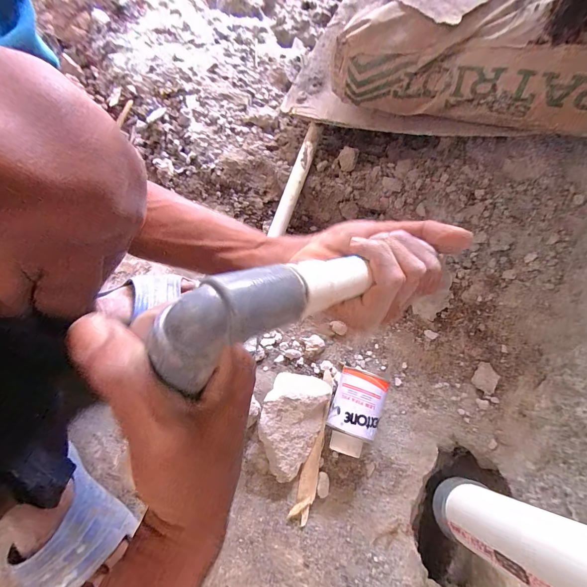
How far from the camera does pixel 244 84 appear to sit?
27.02 inches

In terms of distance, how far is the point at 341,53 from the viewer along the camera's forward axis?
47.2 cm

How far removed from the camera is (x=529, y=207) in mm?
488

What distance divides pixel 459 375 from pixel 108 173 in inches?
18.64

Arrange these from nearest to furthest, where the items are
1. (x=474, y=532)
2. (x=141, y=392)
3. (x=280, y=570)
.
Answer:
1. (x=141, y=392)
2. (x=474, y=532)
3. (x=280, y=570)

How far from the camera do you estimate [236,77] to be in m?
0.689

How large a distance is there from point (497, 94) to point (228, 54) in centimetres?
56.2

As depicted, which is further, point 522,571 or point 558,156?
point 558,156

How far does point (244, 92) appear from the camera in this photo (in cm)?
67.6

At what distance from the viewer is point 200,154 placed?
2.031 ft

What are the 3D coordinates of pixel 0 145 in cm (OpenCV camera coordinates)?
(-12.0, -6.0, 13.4)

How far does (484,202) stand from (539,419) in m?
0.317

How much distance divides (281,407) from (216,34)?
2.597 ft

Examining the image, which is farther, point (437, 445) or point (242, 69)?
point (242, 69)

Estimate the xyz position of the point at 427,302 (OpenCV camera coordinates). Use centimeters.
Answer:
(20.5, 1.4, 50.3)

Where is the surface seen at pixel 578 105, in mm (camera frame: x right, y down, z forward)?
(336, -222, 387)

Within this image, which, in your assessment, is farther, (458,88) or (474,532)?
(458,88)

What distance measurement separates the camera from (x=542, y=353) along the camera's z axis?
431 millimetres

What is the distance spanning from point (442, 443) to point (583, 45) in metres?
0.493

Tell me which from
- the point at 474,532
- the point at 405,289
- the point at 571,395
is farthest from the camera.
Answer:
the point at 571,395

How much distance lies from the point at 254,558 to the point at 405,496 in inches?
8.22

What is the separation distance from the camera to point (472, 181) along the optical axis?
0.526 meters

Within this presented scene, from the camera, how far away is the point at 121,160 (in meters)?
0.182
